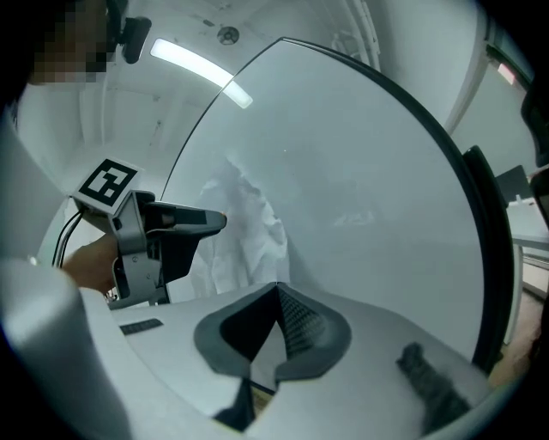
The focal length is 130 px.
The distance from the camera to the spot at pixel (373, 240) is 10.2 centimeters.
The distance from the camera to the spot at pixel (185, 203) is 38.2 centimeters.
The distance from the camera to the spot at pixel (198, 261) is 30.1 centimeters.
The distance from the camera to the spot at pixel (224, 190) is 23.7 centimeters.
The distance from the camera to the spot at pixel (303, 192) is 14.6 centimeters.
